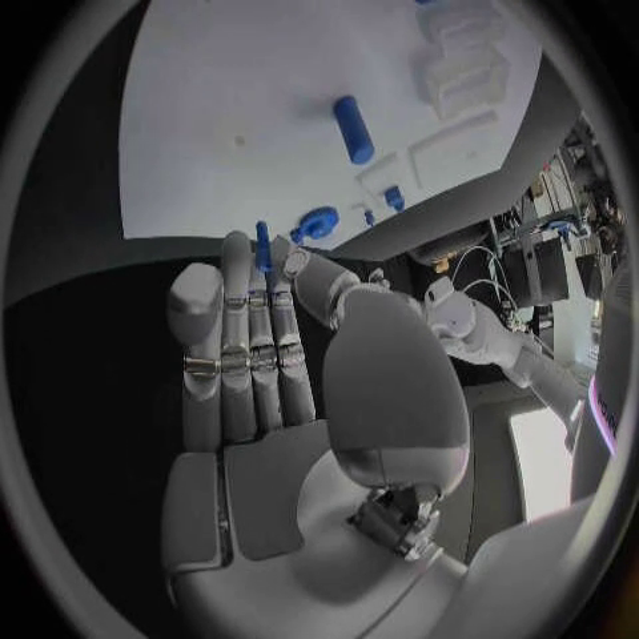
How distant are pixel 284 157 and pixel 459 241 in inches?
57.06

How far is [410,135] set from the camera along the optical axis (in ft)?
0.410

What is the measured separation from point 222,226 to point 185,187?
0.083 meters

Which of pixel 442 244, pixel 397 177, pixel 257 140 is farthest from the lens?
pixel 442 244

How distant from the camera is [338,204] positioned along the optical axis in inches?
9.10

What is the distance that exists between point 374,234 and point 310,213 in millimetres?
246

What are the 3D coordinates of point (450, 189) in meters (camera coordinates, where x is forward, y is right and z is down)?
(0.238, 0.249, -0.188)

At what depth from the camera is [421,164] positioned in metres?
0.165

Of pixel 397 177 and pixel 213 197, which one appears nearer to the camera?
pixel 213 197

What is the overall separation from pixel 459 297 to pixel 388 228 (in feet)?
0.683

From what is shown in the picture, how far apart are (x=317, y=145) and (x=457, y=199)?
341 mm

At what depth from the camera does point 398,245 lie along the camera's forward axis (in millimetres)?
572

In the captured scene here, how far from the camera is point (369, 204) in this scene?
248 mm

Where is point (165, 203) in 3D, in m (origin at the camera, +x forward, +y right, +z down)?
(0.117, -0.136, -0.084)

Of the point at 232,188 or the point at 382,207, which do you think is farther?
the point at 382,207

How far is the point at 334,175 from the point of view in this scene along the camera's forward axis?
17.2cm

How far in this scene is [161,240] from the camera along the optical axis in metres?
0.161

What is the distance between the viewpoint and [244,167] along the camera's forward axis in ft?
0.420

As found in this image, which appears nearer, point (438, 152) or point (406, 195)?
point (438, 152)

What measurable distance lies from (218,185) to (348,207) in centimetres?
17.9

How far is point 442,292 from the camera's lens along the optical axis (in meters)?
0.287

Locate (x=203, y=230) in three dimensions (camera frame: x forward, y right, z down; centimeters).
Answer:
(18.6, -13.7, -8.6)

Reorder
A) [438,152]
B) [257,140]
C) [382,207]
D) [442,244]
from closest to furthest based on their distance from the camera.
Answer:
1. [257,140]
2. [438,152]
3. [382,207]
4. [442,244]
